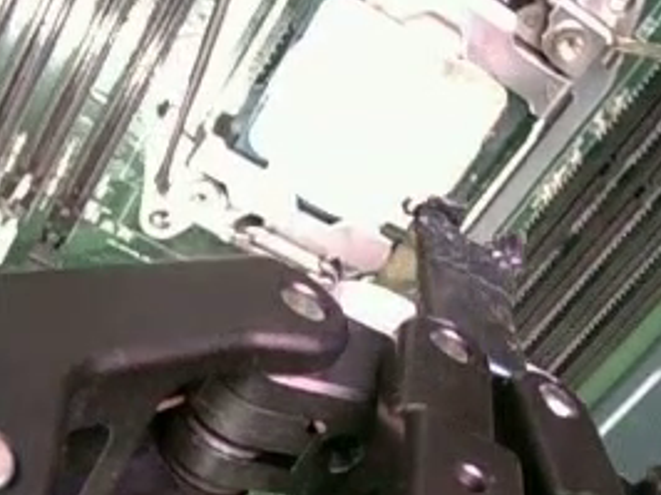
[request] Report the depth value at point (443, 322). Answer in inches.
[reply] 4.9 in
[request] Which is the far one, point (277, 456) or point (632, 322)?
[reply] point (632, 322)
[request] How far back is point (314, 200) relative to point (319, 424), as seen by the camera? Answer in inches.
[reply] 4.2 in
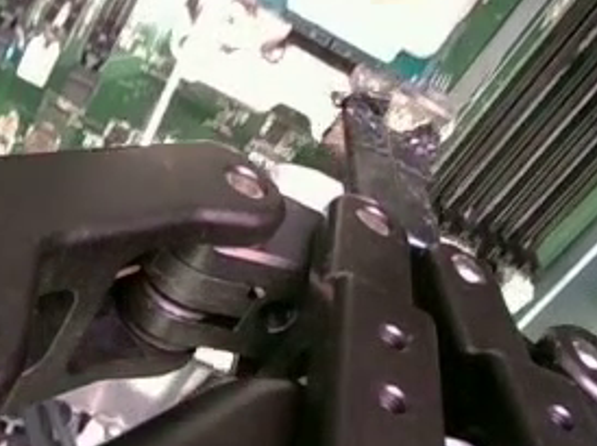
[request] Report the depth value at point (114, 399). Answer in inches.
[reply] 11.6 in
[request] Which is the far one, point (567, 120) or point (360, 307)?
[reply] point (567, 120)
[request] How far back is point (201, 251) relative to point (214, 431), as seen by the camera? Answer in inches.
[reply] 1.2 in
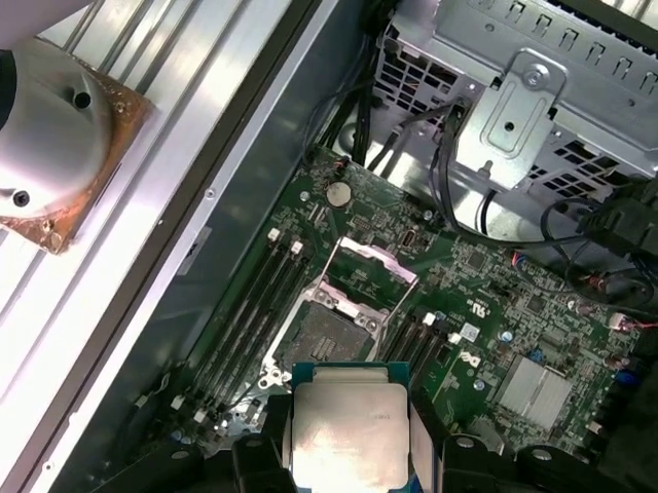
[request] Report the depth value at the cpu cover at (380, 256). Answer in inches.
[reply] 10.8 in
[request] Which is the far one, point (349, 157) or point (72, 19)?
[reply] point (72, 19)
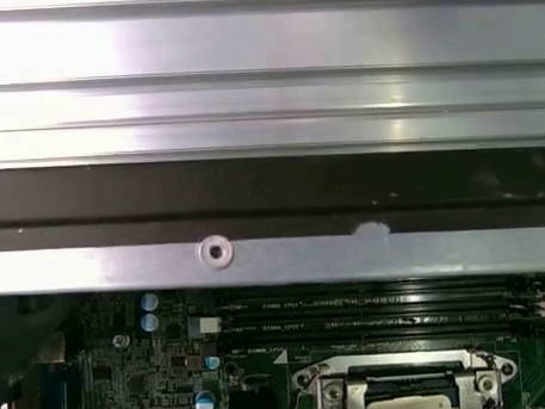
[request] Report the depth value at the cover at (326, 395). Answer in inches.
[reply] 8.2 in
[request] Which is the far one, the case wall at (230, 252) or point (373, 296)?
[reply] point (373, 296)
